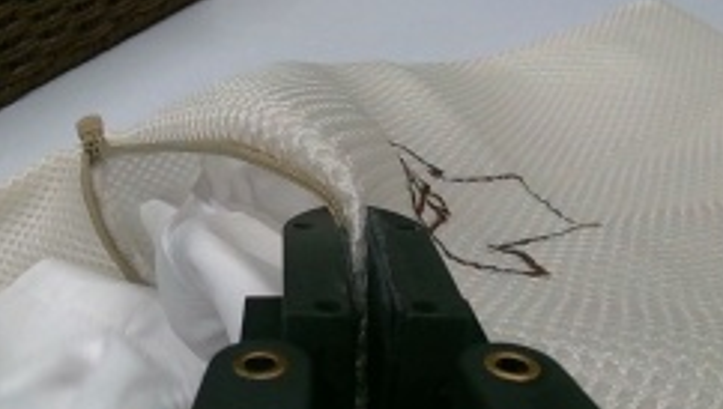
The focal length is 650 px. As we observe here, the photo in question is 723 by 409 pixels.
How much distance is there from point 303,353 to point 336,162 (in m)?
0.08

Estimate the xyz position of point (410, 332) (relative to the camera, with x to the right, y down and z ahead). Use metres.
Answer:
(0.006, 0.016, 0.080)

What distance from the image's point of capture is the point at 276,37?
1.314ft

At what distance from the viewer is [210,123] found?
17.8 cm

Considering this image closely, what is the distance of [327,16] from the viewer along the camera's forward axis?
0.42 m

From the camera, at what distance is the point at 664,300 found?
22.1 cm

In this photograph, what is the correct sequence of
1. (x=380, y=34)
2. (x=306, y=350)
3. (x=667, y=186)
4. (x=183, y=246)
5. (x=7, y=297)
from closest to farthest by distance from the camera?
(x=306, y=350)
(x=183, y=246)
(x=7, y=297)
(x=667, y=186)
(x=380, y=34)

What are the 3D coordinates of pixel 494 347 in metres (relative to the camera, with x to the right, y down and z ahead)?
(0.015, 0.017, 0.076)

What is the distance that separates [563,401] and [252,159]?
0.12m

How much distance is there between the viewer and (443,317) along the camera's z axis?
80mm

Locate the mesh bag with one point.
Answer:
(706, 180)

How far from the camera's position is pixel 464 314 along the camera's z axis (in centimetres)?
8.1

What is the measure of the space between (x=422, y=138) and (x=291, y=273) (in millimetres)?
201

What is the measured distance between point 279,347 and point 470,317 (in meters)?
0.02

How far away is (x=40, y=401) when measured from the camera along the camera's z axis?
0.558ft

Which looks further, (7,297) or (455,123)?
(455,123)

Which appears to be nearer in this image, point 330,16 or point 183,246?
point 183,246

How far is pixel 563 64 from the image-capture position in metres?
0.33
